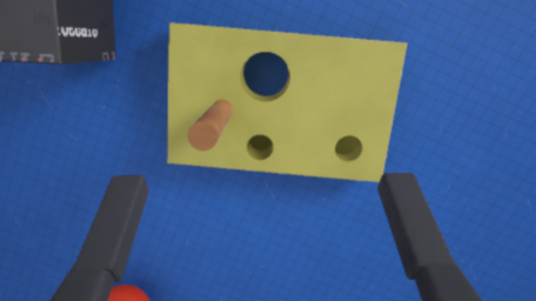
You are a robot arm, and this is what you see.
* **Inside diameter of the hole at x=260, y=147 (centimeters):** 1.6 cm
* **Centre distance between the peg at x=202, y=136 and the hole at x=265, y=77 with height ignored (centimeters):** 3.2 cm
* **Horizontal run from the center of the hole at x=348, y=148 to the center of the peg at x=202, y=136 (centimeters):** 7.9 cm
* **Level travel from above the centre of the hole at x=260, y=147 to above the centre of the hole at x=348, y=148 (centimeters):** 5.3 cm
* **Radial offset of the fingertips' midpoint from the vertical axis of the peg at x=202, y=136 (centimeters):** 2.7 cm
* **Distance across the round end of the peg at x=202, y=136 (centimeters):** 1.3 cm
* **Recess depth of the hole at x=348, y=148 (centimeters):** 1.3 cm
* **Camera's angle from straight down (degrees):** 18°
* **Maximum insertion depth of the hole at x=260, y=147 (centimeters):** 2.0 cm
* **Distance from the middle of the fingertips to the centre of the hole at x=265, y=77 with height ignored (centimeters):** 1.9 cm
